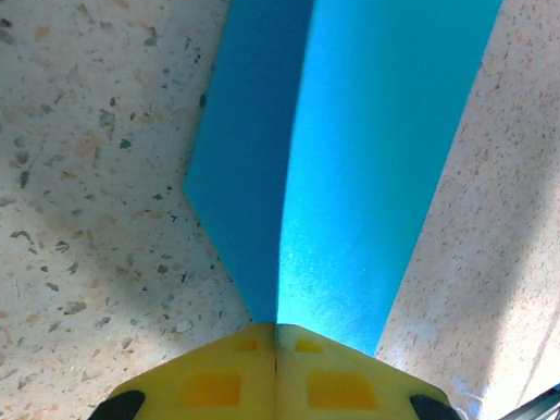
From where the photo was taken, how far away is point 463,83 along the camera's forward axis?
0.147 meters

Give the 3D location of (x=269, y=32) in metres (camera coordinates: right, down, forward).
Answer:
(-0.002, -0.037, 0.087)

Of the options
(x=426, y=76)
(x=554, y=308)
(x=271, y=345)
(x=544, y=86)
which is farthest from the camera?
(x=554, y=308)

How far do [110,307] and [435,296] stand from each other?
0.512ft

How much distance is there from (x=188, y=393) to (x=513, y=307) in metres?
0.278

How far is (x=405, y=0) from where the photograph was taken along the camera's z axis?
0.110m

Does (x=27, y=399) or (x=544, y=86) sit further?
(x=544, y=86)

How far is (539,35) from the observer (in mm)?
170

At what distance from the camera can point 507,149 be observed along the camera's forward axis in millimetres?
191

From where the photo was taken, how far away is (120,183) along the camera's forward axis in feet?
0.284

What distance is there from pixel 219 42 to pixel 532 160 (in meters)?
0.188

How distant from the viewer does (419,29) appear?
0.119 m

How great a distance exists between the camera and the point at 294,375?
7.0 cm

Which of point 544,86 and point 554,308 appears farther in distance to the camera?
point 554,308

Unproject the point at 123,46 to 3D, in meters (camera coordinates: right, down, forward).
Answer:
(-0.029, -0.030, 0.076)

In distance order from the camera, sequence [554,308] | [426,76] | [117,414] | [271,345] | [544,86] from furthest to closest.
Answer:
[554,308] → [544,86] → [426,76] → [271,345] → [117,414]

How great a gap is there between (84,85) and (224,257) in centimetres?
4.9

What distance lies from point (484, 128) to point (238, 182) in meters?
0.122

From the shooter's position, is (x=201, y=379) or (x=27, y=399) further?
(x=27, y=399)

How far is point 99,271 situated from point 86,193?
0.061 ft

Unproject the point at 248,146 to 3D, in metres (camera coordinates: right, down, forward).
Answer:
(-0.007, -0.014, 0.094)

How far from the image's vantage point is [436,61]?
131 mm

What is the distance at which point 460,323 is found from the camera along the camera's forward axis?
0.781ft
